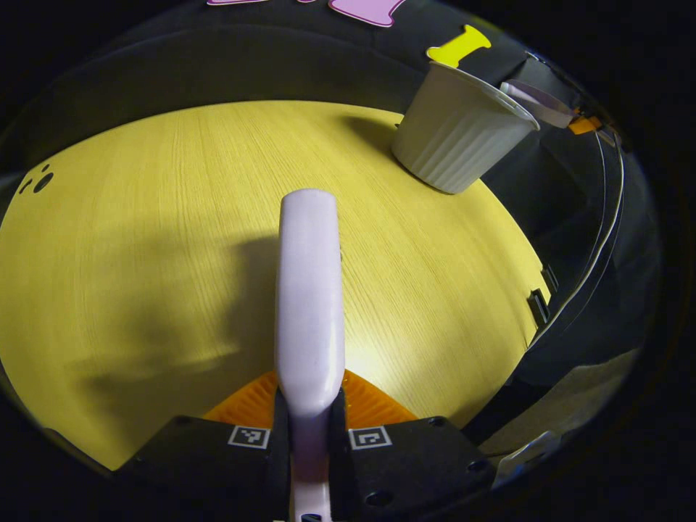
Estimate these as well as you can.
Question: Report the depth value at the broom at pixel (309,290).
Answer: About 11.8 cm.

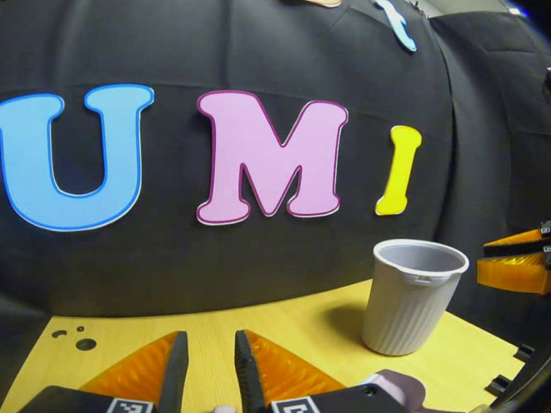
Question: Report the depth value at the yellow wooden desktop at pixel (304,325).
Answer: About 61.6 cm.

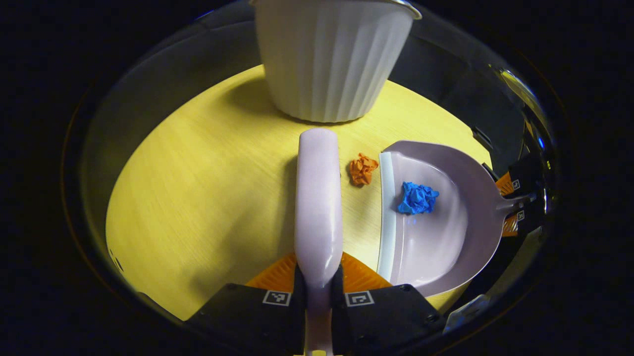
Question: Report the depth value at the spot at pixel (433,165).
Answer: About 18.9 cm.

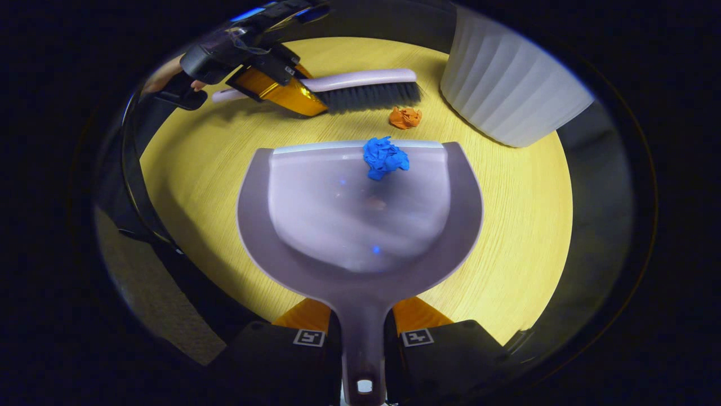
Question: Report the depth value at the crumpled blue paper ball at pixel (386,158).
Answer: About 16.6 cm.

